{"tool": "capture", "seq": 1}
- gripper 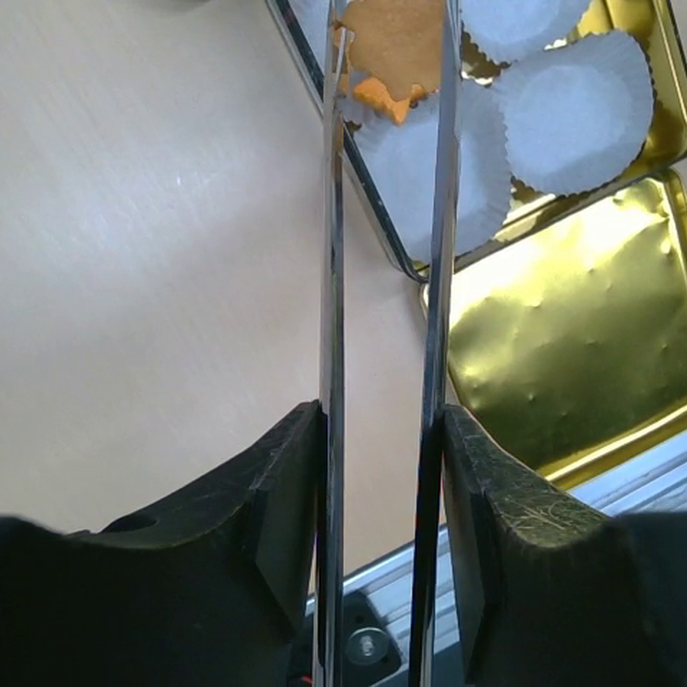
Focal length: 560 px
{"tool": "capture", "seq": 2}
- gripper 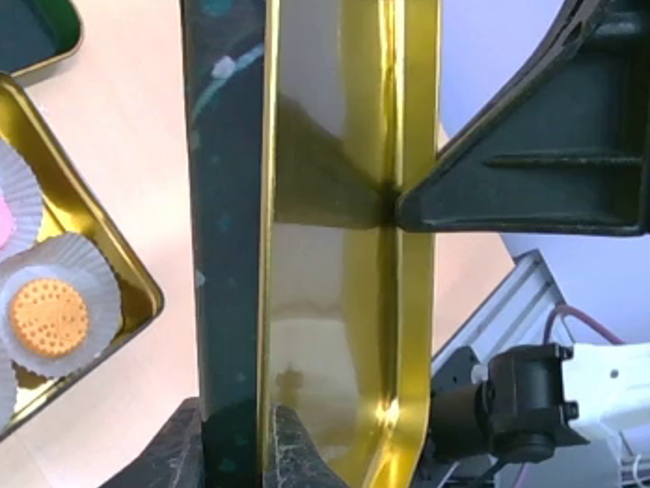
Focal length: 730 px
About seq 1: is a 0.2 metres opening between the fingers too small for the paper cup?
No.
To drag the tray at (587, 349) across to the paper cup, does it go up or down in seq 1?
up
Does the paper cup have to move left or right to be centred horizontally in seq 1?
left
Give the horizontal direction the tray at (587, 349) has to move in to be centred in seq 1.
left
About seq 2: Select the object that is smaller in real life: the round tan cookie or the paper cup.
round tan cookie
